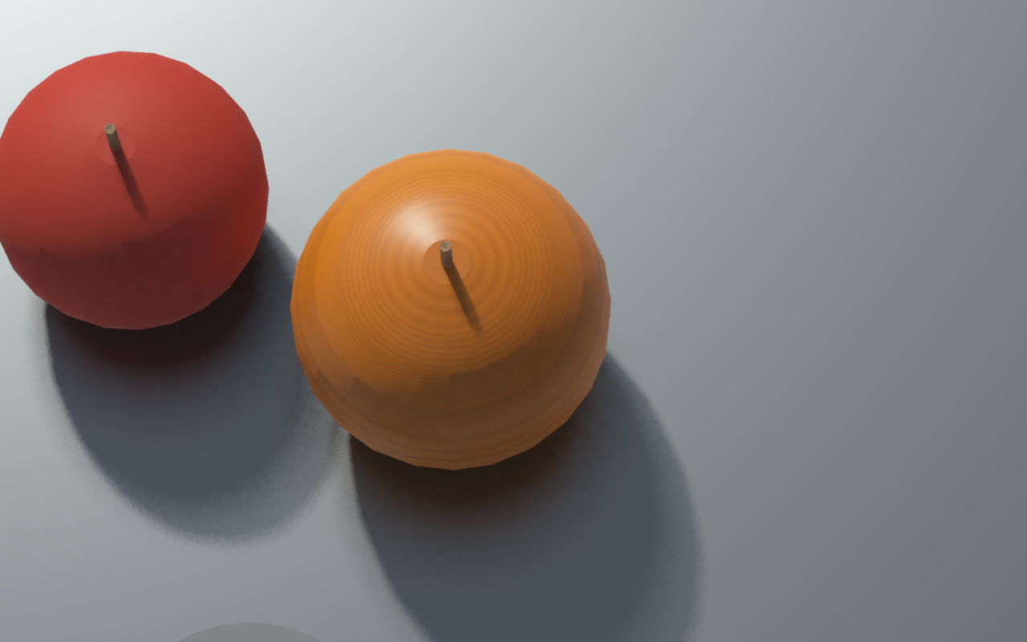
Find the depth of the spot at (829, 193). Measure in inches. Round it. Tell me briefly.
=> Looks like 35 in.
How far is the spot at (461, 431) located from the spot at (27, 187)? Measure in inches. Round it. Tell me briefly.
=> ~4 in
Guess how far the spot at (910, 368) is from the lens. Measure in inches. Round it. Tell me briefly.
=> About 34 in from the camera.
